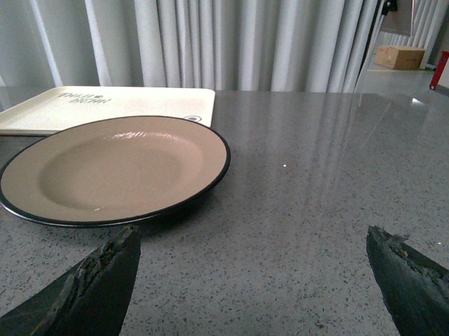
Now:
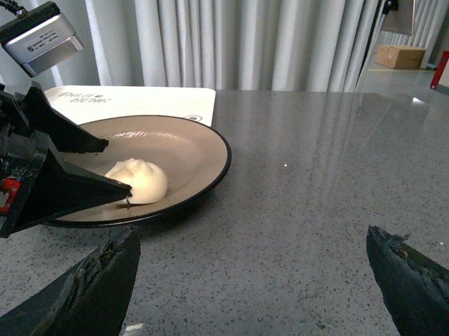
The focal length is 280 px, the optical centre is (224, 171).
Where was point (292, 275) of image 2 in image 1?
[291, 275]
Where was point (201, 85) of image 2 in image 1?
[201, 86]
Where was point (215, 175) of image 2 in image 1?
[214, 175]
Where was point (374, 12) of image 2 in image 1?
[373, 13]
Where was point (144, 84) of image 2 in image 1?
[143, 84]
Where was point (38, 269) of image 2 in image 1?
[38, 269]
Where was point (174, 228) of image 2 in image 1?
[173, 228]
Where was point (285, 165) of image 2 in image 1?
[284, 165]
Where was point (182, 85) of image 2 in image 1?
[181, 85]
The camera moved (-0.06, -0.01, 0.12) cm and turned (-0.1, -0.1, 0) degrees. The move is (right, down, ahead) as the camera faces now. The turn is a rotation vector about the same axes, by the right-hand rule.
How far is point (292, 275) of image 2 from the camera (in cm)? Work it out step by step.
Same point in image 1: (291, 275)
Lens distortion: small
With the camera's turn undone = (291, 275) rotated by (0.1, 0.1, 0) degrees = (291, 274)
Shift in x = 291 - 292 = -1 px, too small to triangulate
Depth ~ 22.1 cm
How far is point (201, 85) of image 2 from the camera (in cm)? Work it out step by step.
Same point in image 1: (201, 86)
Lens distortion: small
With the camera's turn undone = (201, 86) rotated by (0.1, 0.1, 0) degrees = (201, 85)
Shift in x = 201 - 201 = 0 px, too small to triangulate
Depth ~ 73.1 cm
